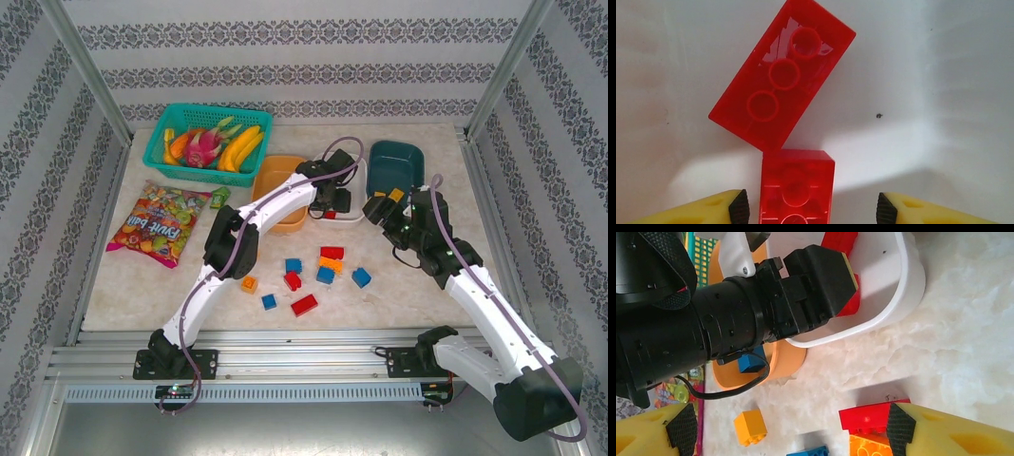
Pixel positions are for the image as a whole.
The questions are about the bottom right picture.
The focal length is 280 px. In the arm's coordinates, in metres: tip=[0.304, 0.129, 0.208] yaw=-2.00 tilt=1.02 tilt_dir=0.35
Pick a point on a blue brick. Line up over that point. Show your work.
Blue brick: at (751, 363)
Spot straight below the gripper: (976, 387)
Offset right in the picture ≈ -0.272 m
Offset up in the picture ≈ 0.024 m
Picture right, in the arm's axes = (cos(yaw), sin(yaw)) = (cos(-2.00), sin(-2.00)) = (-0.416, -0.909)
Picture up, in the arm's axes = (-sin(yaw), cos(yaw)) = (0.909, -0.416)
Move = offset right × picture right + offset up × picture up = -0.272 × (-0.416, -0.909) + 0.024 × (0.909, -0.416) = (0.135, 0.237) m
New position = tip + move = (0.304, 0.129) + (0.135, 0.237) = (0.439, 0.366) m
Length of the move = √(0.135² + 0.237²) = 0.273 m
Lined up to begin with (within 0.02 m)? 0.273 ≥ 0.02, so no
